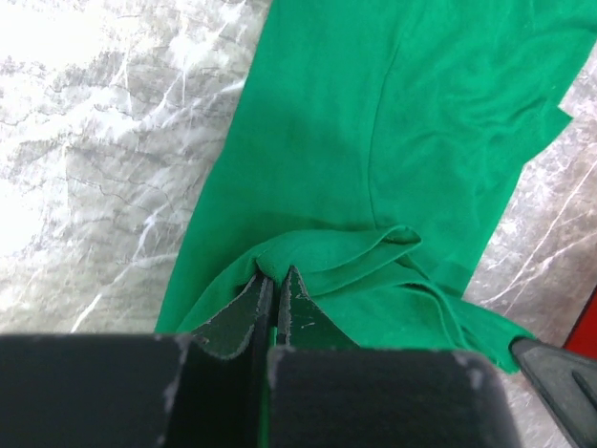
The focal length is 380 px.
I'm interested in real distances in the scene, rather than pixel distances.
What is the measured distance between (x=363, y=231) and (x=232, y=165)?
0.08 metres

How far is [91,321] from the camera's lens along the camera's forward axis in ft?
0.60

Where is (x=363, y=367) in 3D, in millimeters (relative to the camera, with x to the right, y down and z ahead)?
(6, 12, 32)

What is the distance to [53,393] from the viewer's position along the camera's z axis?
0.03 m

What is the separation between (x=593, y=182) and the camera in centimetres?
33.5

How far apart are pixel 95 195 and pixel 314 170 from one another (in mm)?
106

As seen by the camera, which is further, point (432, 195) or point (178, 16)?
point (432, 195)

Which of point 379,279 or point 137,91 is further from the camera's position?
point 379,279

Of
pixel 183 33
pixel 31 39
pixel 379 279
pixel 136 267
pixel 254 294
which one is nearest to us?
pixel 254 294

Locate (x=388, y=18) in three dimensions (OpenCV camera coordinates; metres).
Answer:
(0.046, -0.105, 0.191)

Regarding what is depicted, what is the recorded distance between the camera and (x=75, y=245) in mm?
169

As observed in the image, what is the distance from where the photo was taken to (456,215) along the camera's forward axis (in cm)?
24.6

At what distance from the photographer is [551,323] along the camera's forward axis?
38.3cm

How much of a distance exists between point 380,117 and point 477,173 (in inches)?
3.25

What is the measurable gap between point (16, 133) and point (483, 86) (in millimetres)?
245

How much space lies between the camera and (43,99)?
0.483ft

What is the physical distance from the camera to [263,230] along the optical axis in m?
0.20

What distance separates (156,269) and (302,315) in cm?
12.0

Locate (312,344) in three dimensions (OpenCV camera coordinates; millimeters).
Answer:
(3, 24, 75)

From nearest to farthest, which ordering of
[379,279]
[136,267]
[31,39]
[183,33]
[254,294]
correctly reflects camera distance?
[254,294], [31,39], [183,33], [136,267], [379,279]

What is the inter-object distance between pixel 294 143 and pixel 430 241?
117 mm

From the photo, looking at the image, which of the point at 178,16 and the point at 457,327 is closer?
the point at 178,16

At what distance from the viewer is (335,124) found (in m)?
0.20
